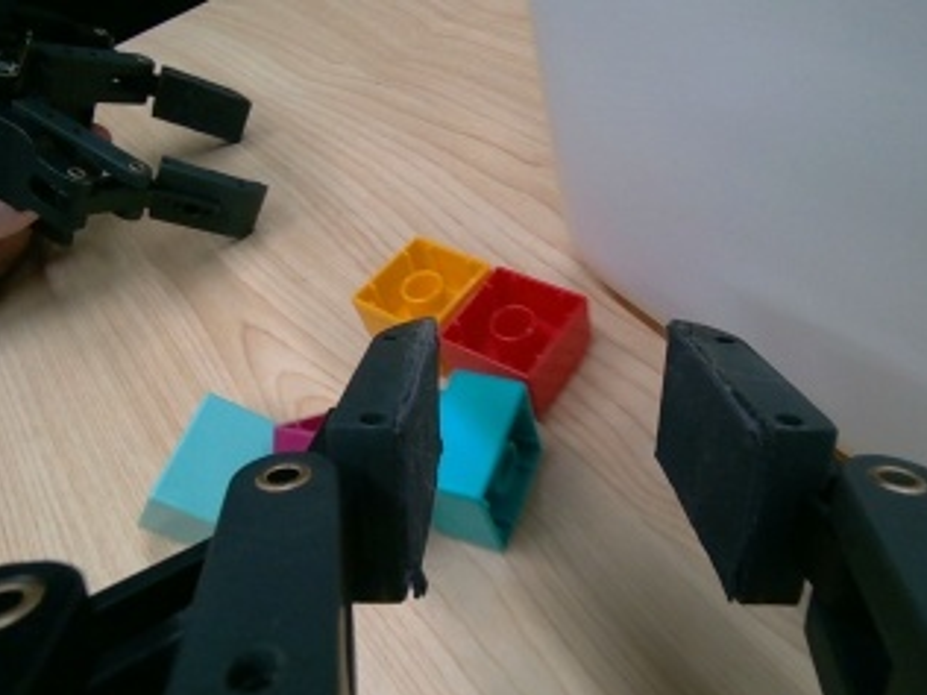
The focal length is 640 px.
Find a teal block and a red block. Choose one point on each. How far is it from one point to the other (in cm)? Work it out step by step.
Teal block: pixel (491, 438), depth ≈ 14.5 cm
Red block: pixel (517, 332), depth ≈ 18.3 cm
Gap in the image plane ≈ 2.6 cm
Depth gap = 18.3 − 14.5 = 3.8 cm
Total distance = √(gap in the image plane² + depth gap²) = √(2.6² + 3.8²) = 4.6 cm
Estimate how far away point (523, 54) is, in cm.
31.7
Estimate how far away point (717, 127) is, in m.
0.118
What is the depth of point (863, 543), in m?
0.063
